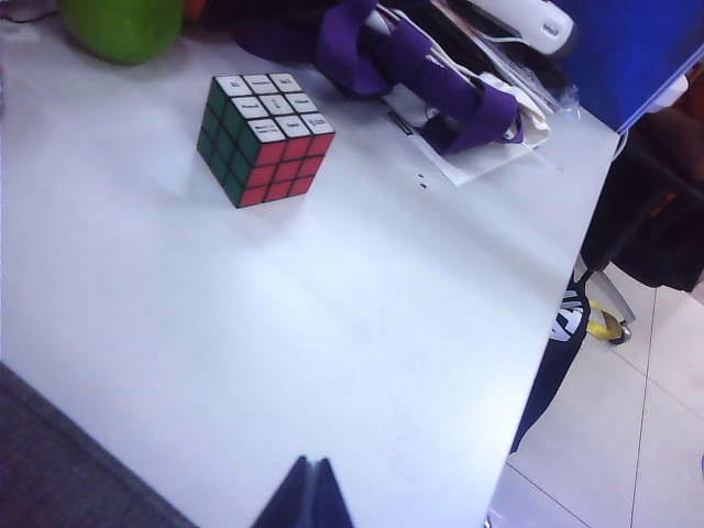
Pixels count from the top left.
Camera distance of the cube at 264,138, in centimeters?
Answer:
Approximately 27.8 cm.
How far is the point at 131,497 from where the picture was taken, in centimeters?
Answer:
Approximately 18.7 cm.
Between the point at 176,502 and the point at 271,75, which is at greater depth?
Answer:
The point at 271,75.
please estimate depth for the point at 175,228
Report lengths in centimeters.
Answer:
Approximately 28.6 cm.
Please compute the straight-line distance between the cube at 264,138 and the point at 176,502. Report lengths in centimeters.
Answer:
Approximately 18.4 cm.
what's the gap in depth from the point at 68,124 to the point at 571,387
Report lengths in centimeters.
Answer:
Approximately 120.3 cm.
